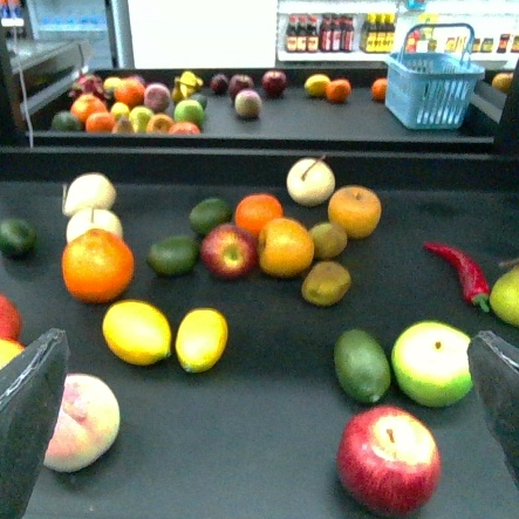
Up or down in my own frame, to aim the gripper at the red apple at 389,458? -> down
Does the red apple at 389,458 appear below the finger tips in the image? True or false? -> true
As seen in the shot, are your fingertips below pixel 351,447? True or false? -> false
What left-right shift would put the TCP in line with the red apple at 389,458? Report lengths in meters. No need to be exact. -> 0.12 to the right
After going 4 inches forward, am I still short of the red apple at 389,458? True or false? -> true
